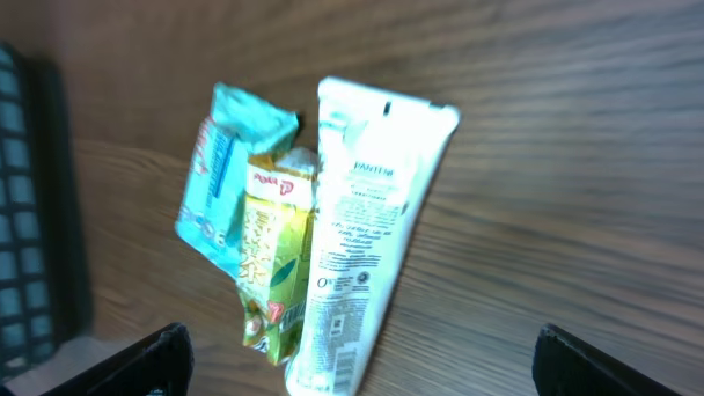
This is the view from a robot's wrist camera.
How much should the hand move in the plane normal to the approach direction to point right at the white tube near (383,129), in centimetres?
1.1 centimetres right, 2.6 centimetres up
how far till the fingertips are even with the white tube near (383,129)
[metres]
0.126 metres
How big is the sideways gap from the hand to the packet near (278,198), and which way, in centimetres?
5.0 centimetres left
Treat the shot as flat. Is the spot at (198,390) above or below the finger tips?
below
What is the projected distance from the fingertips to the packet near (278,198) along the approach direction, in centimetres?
13.2 centimetres
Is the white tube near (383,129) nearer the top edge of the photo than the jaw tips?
yes
